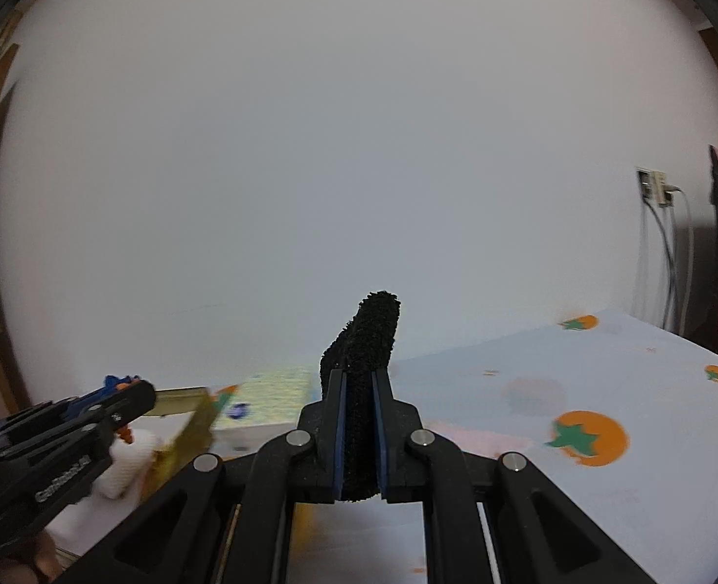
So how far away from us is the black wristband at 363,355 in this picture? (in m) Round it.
It's roughly 0.12 meters from the lens.

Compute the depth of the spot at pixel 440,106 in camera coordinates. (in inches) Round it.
That's 16 inches.

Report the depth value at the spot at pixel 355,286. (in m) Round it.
Around 0.47 meters.

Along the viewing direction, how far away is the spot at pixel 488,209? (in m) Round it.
Roughly 0.45 meters.

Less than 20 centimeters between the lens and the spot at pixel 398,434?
Yes.

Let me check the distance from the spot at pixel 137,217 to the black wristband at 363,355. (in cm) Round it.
Around 53 centimeters.

